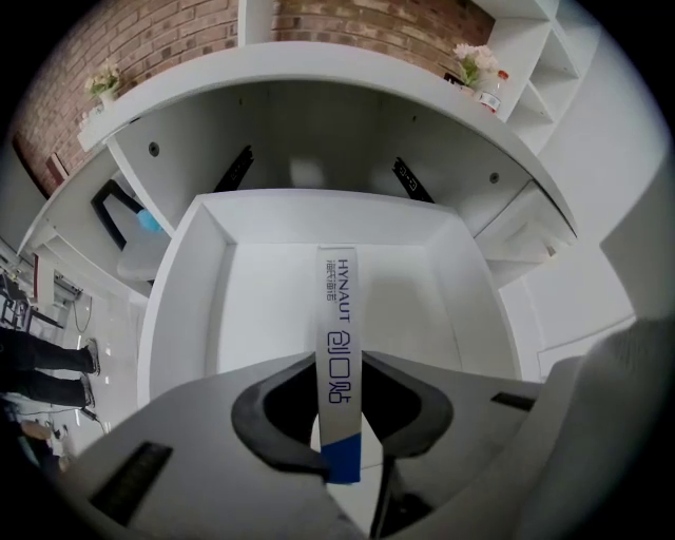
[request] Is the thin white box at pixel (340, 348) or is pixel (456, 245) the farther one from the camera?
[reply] Pixel (456, 245)
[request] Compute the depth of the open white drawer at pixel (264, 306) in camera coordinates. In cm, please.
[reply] Approx. 17.4 centimetres
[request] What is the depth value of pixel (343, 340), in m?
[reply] Approx. 0.073 metres
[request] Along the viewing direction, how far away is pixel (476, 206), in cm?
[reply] Approx. 17.4 centimetres
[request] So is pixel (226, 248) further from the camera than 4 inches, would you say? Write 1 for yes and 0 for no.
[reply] 1
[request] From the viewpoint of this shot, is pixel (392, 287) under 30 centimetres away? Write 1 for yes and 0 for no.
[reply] 1
